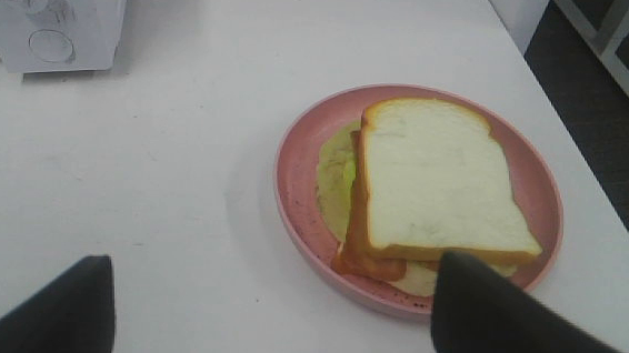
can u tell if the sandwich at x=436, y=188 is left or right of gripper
Right
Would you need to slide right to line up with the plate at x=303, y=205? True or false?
True
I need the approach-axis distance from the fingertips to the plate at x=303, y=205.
Approximately 11.0 inches
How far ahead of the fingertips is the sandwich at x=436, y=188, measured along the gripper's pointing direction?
Approximately 9.6 inches
